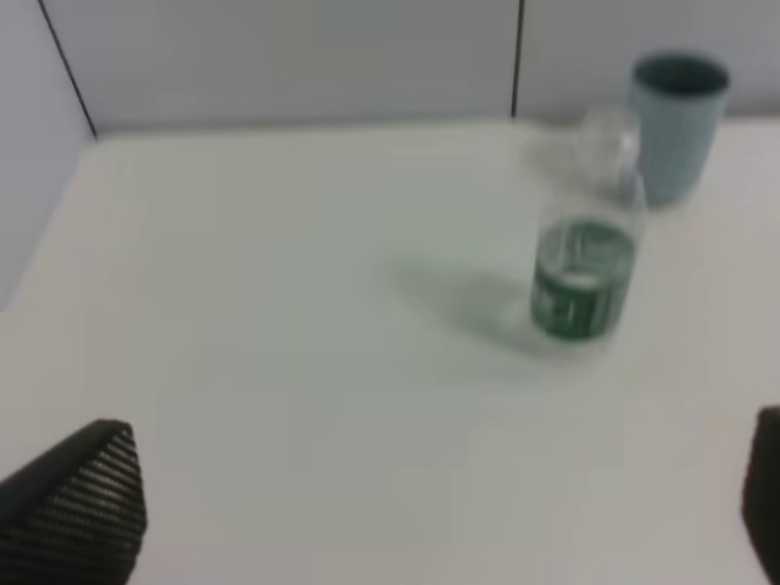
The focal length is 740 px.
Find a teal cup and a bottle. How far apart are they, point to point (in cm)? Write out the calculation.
Teal cup: pixel (679, 118), depth ≈ 52.8 cm
Bottle: pixel (585, 274), depth ≈ 40.5 cm
Gap across the image ≈ 14.9 cm
Depth gap = 52.8 − 40.5 = 12.3 cm
Straight-line distance = √(gap across the image² + depth gap²) = √(14.9² + 12.3²) = 19.3 cm
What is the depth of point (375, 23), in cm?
62.4
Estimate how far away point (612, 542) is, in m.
0.354
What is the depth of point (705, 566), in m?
0.342
